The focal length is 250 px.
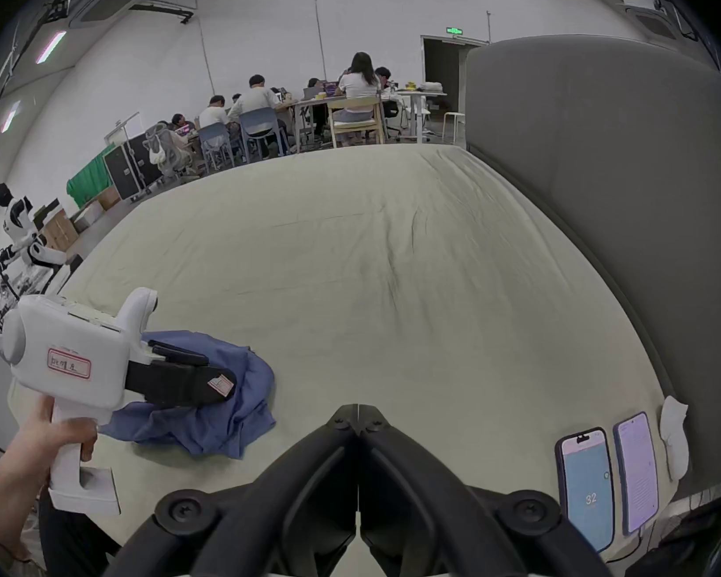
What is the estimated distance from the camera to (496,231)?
1.619 ft

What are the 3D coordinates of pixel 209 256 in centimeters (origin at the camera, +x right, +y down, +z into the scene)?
(-35.4, -8.0, 52.1)

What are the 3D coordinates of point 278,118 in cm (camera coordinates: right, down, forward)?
(-97.8, -208.2, 250.5)

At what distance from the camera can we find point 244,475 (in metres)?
0.20

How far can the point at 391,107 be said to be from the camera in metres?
3.35

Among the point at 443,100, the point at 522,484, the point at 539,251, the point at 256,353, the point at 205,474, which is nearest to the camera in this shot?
the point at 522,484

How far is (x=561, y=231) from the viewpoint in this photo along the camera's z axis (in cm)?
50.0

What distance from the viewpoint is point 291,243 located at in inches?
20.16

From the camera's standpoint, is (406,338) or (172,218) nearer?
(406,338)

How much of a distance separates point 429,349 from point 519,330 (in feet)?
0.47

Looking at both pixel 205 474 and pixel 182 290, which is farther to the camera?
pixel 182 290

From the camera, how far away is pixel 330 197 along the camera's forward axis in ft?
2.19

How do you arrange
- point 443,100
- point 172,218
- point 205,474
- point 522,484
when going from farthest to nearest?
point 443,100 → point 172,218 → point 205,474 → point 522,484

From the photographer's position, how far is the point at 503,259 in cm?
42.5

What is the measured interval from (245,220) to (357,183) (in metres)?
0.35

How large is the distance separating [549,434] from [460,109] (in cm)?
730.0

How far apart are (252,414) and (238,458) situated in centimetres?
5.6

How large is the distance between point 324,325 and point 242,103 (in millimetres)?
3257

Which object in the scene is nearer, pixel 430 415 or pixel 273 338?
pixel 430 415

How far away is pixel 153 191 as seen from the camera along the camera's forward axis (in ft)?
12.65

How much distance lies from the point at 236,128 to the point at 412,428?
3988 millimetres

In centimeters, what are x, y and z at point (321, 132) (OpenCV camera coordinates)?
(-67.7, -275.3, 386.5)

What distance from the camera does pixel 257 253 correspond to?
50.2 cm
